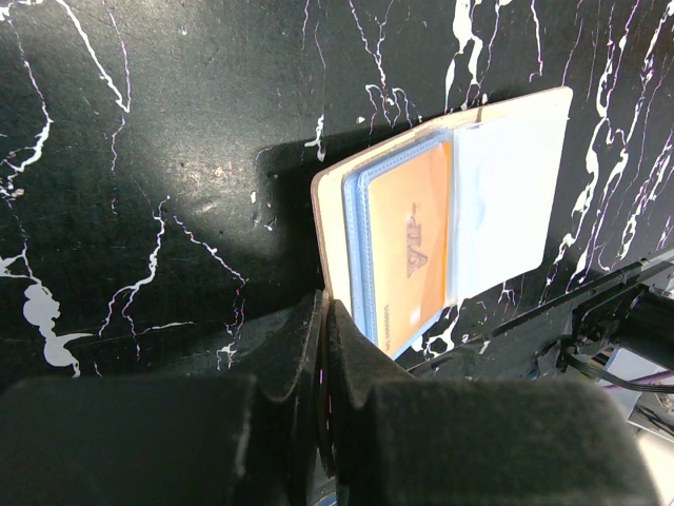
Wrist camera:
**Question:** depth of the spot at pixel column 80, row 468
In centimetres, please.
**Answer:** 2.9 cm

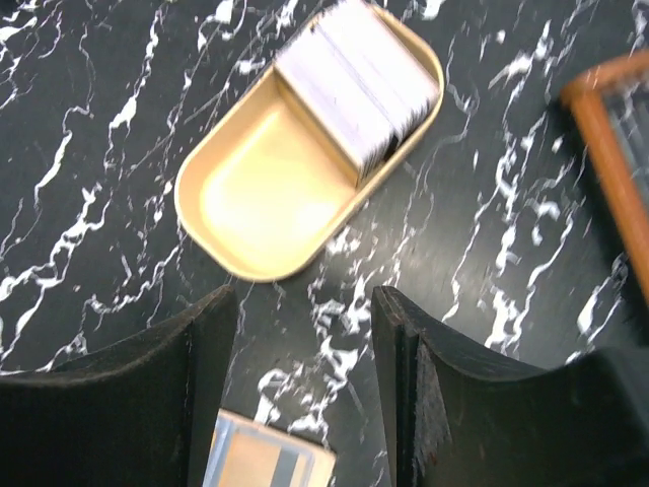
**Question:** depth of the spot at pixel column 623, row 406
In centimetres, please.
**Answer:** 3.4 cm

